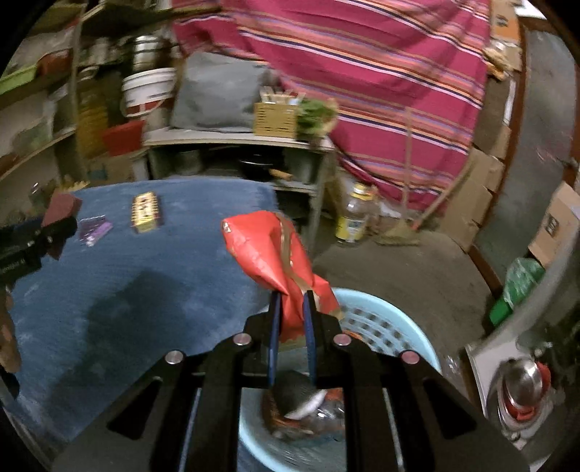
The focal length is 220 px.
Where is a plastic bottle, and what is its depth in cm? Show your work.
Location: (351, 225)
Edges: (346, 245), (362, 183)
Size in the image = √((362 - 346)² + (245 - 183)²) = 64 px
Real size ≈ 33.2 cm
Depth = focal length · real size / size in the image = 220 · 33.2 / 64 = 114.1 cm
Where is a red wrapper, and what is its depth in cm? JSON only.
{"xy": [264, 243], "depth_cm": 12.8}
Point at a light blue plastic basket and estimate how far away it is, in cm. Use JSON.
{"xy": [387, 330], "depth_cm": 28.3}
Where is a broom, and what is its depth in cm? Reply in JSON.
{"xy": [401, 235], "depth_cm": 124.0}
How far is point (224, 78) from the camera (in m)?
0.67
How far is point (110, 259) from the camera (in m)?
0.29
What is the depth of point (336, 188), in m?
1.13
